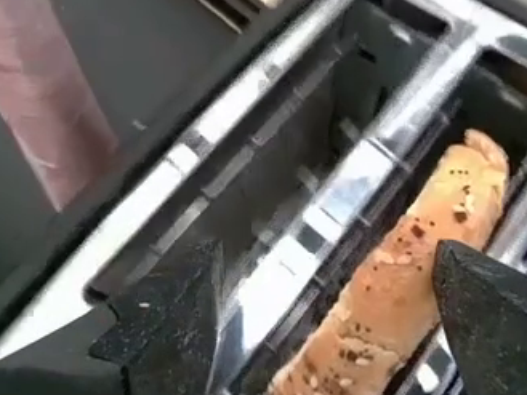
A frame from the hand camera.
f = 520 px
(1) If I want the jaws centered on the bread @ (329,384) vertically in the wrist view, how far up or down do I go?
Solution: 27mm down.
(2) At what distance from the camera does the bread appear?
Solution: 112mm.
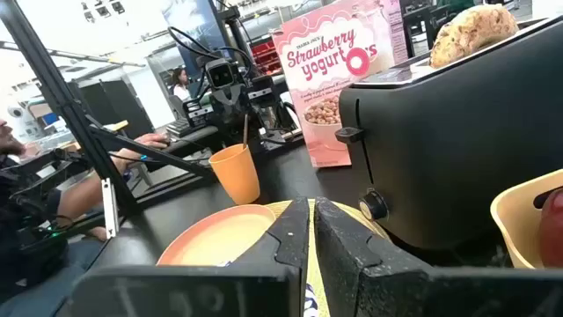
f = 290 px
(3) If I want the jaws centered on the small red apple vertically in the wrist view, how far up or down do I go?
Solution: 99mm down.
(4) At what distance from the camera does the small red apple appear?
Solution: 224mm.
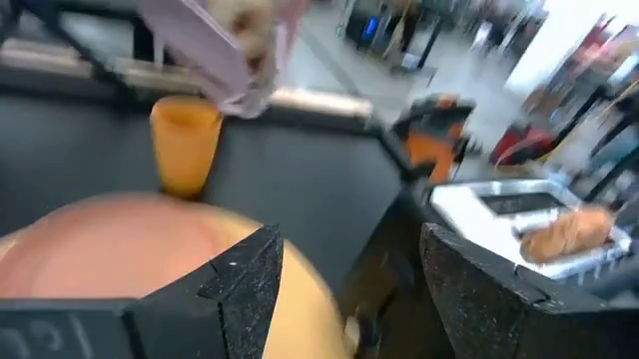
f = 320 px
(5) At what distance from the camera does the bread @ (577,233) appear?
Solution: 261mm.
